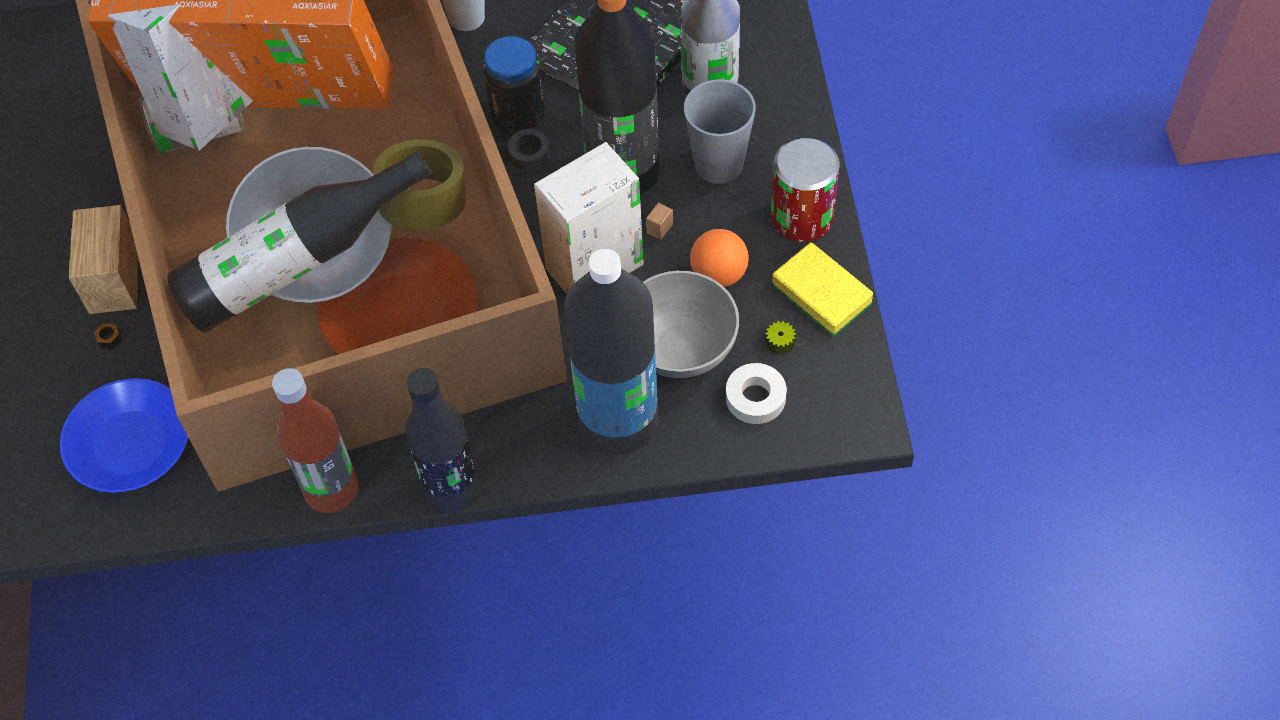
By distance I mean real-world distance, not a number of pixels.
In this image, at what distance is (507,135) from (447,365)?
40.6cm

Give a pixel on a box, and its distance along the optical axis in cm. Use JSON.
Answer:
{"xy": [276, 48], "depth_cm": 192.5}

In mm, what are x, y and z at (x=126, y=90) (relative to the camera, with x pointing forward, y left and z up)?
(2165, 638, 335)

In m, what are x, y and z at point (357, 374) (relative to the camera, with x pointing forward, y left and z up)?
(1.796, 0.291, -0.015)

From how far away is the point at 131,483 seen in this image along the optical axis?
188.4 cm

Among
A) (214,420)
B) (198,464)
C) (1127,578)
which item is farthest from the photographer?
(1127,578)

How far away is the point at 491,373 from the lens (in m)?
1.884

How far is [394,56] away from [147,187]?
35.9cm

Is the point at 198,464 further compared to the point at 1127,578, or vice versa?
the point at 1127,578

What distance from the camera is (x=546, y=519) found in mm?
2725

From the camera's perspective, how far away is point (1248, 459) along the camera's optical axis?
8.989ft

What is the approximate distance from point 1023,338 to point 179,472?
1.493 meters

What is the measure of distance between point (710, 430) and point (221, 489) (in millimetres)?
536

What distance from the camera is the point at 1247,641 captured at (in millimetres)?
2586

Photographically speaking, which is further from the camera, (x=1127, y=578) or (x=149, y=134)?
(x=1127, y=578)

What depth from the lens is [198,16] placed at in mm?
1885

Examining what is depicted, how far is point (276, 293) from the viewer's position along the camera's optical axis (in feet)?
6.350

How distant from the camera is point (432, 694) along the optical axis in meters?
2.584
